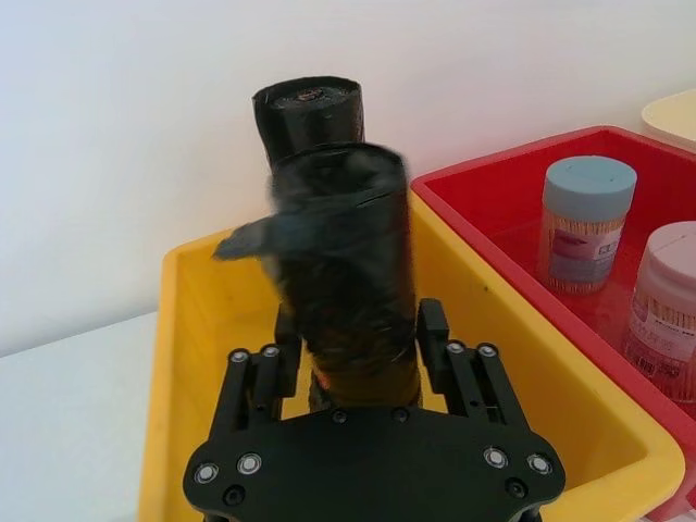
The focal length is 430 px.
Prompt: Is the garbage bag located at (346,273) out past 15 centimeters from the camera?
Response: no

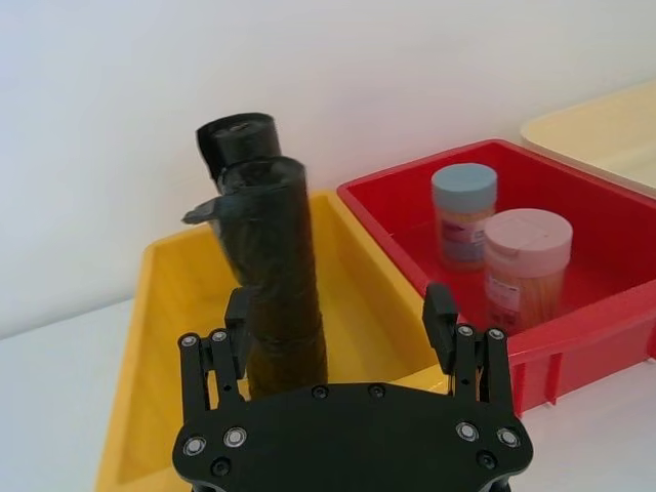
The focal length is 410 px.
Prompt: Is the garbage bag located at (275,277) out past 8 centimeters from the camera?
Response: yes

